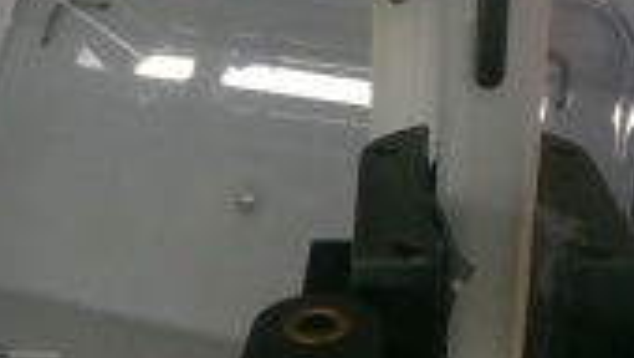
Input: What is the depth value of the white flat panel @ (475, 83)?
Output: 7.8 cm
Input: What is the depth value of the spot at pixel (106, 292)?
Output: 27.5 cm
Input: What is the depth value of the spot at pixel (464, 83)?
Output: 7.8 cm
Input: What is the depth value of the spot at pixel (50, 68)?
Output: 30.3 cm
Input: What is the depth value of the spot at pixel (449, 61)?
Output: 7.8 cm
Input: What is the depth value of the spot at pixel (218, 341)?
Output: 26.0 cm
